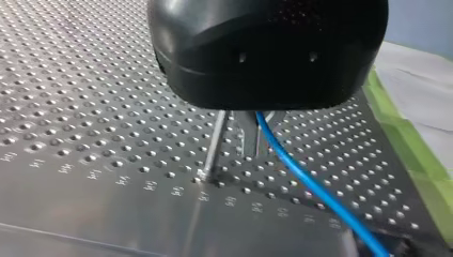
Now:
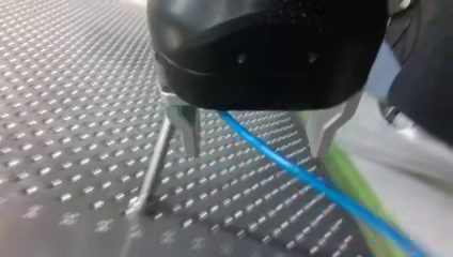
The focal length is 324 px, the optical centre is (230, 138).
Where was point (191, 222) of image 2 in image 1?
[251, 189]
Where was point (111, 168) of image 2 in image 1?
[182, 143]
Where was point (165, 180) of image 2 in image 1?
[226, 153]
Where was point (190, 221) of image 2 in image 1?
[250, 188]
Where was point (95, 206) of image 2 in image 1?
[171, 174]
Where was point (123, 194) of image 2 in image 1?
[192, 165]
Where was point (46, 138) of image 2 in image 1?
[128, 119]
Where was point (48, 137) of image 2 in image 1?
[129, 118]
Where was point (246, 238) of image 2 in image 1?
[301, 204]
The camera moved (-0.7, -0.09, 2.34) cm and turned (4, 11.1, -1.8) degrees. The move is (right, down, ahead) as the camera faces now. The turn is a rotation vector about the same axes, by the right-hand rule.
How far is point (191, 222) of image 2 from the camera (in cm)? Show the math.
Same point in image 1: (251, 189)
Lens distortion: small
With the camera's turn undone = (251, 189) rotated by (-4, -11.1, 1.8) degrees = (186, 213)
Parallax in y = 213 − 222 = -9 px, too small to triangulate
Depth by eye ≈ 22.7 cm
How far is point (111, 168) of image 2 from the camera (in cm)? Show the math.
Same point in image 1: (182, 143)
Lens distortion: small
With the camera's turn undone = (182, 143) rotated by (-4, -11.1, 1.8) degrees = (114, 164)
Parallax in y = 164 − 168 = -4 px, too small to triangulate
Depth by eye ≈ 24.5 cm
